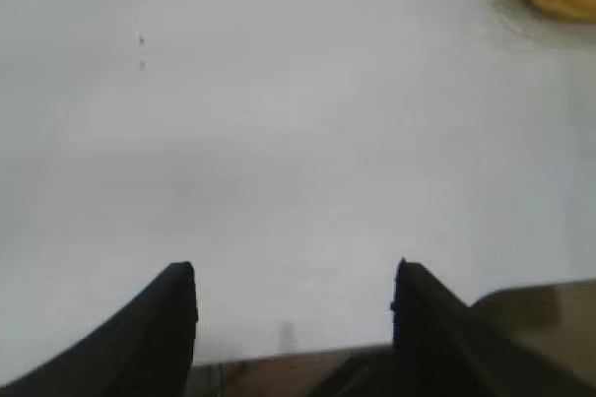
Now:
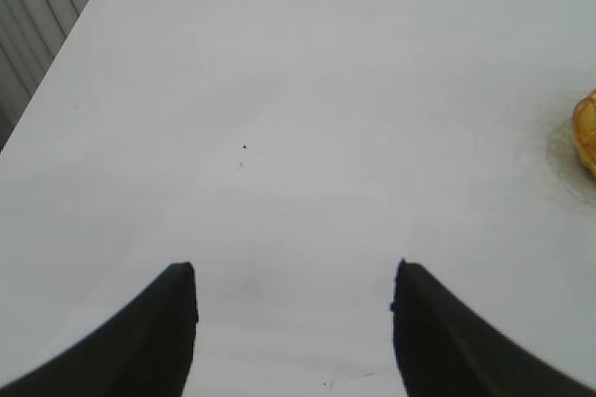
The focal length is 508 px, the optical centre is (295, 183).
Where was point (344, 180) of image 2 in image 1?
[265, 57]
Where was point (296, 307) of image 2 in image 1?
[236, 211]
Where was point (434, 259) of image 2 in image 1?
[374, 131]
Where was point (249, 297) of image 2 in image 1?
[185, 210]
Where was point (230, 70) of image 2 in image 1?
out of view
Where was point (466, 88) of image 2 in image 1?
out of view
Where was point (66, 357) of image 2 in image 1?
on the gripper
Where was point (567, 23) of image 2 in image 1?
out of view
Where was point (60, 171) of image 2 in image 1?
out of view
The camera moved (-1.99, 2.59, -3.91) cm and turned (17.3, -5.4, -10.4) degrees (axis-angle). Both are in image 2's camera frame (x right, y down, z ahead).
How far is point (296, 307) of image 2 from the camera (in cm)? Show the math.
Same point in image 1: (236, 211)
Lens distortion: small
With the camera's turn undone = (236, 211) rotated by (-17.3, 5.4, 10.4) degrees = (263, 363)
Disparity in y = 363 - 307 = 56 px
Pixels from centre = 363 - 183 = 180 px
Depth = (focal length × move down - pixels from centre × move ahead) / disparity = (508 × 2.59 - 180 × (-3.91)) / 56 = (1315.72 - (-703.8)) / 56 = 2019.52 / 56 = 36.1 cm
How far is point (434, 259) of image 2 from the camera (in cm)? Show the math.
Same point in image 1: (374, 131)
Lens distortion: small
With the camera's turn undone = (374, 131) rotated by (-17.3, 5.4, 10.4) degrees = (420, 306)
Disparity in y = 306 - 259 = 47 px
Pixels from centre = 306 - 183 = 123 px
Depth = (focal length × move down - pixels from centre × move ahead) / disparity = (508 × 2.59 - 123 × (-3.91)) / 47 = (1315.72 - (-480.93)) / 47 = 1796.65 / 47 = 38.2 cm
